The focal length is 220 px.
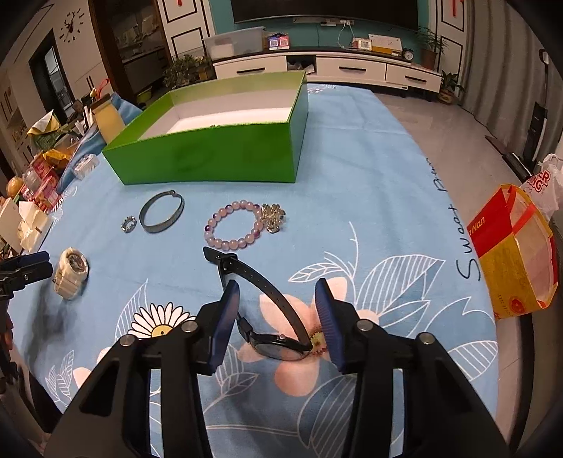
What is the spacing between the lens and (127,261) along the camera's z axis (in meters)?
0.190

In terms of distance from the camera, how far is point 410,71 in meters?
1.223

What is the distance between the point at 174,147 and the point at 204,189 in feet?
0.201

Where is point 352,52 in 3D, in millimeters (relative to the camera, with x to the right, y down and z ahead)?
(601, -1421, 1230)

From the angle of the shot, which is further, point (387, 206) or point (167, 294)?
point (387, 206)

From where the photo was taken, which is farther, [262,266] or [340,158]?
[340,158]

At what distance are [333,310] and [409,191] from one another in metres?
0.185

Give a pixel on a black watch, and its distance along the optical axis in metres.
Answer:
[267,317], 0.148 metres

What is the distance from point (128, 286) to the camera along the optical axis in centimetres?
17.2

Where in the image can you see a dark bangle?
[162, 213]

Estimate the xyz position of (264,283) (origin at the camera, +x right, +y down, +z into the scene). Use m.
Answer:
(-0.009, 0.039, 0.154)

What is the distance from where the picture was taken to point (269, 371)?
0.124 metres

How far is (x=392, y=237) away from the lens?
0.174 meters

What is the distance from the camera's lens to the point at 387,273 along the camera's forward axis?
155mm

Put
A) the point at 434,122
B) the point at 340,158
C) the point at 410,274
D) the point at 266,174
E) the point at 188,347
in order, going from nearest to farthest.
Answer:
1. the point at 188,347
2. the point at 410,274
3. the point at 266,174
4. the point at 340,158
5. the point at 434,122

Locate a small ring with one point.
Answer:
(128, 224)

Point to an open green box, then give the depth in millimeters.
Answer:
(211,155), 212 millimeters

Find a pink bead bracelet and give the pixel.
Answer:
[234,227]

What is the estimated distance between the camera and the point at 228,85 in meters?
0.318

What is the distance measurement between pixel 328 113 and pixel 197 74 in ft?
6.181

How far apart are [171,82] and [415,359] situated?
228.0 cm

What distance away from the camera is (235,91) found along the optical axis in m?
0.327
